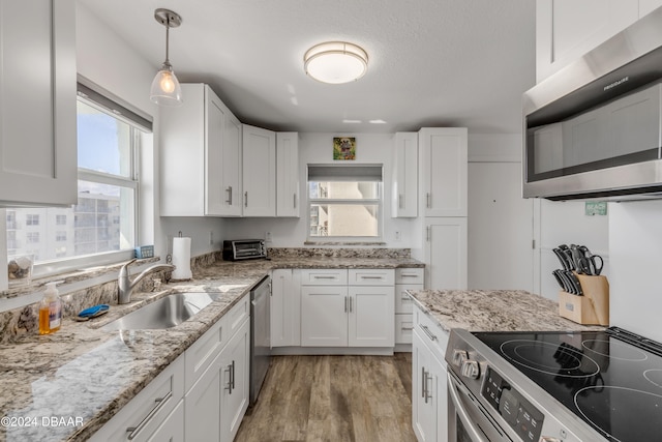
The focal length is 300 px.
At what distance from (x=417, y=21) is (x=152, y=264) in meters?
2.15

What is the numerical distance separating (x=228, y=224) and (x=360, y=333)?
195 cm

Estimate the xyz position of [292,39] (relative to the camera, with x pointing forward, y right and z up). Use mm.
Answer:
(1697, -222, 1034)

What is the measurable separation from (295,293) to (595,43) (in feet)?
8.73

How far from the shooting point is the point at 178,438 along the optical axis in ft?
3.46

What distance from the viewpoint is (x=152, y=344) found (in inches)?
40.6

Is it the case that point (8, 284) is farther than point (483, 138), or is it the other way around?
point (483, 138)

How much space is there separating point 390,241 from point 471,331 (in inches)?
96.2

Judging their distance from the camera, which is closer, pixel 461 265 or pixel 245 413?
pixel 245 413

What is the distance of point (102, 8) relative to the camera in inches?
57.9

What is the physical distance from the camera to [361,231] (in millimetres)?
3652

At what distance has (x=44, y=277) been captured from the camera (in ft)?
4.21

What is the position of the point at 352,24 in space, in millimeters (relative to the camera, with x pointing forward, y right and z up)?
(1564, 112, 1035)

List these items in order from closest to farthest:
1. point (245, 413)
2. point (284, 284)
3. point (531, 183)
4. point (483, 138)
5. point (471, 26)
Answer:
point (531, 183) < point (471, 26) < point (245, 413) < point (284, 284) < point (483, 138)

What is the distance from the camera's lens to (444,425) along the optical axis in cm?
127

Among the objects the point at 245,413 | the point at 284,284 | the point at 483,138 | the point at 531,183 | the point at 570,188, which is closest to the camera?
the point at 570,188

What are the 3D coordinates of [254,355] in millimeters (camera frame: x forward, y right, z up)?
(2111, -540, -956)

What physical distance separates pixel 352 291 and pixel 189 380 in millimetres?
1943

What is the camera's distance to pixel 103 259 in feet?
5.43

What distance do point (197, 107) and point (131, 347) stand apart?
168cm

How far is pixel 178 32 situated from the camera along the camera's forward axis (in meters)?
1.63

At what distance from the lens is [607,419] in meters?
0.63
